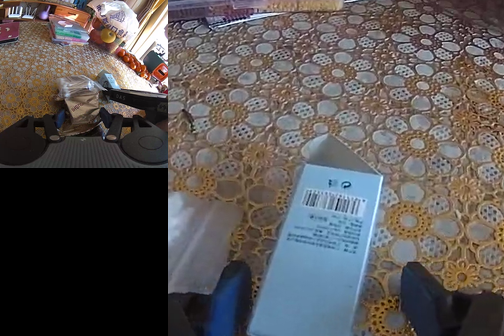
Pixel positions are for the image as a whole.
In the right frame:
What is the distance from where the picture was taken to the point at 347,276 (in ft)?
0.450

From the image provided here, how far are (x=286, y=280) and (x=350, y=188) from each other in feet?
0.138

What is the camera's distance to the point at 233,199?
0.192m

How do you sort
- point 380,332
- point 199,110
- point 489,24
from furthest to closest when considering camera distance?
point 489,24 > point 199,110 > point 380,332

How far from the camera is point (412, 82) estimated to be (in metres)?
0.247

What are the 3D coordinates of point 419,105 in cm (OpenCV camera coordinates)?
(4.5, -3.4, 23.5)

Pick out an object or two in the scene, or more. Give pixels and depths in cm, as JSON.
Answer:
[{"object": "blue box", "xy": [321, 250], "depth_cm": 14.3}, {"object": "small dark clip", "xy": [188, 119], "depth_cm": 22.3}]

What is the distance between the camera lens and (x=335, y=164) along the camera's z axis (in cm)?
20.6

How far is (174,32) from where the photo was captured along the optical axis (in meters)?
0.278

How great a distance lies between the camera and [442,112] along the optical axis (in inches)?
9.12

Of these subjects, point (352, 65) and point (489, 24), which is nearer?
point (352, 65)

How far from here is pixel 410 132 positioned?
22.1 cm

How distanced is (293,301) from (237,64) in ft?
0.545

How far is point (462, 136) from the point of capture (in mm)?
221

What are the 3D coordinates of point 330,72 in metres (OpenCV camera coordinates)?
(-0.003, -0.054, 0.250)

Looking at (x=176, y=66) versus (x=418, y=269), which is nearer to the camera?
(x=418, y=269)

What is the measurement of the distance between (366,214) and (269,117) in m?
0.095

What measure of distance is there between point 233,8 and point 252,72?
0.066m
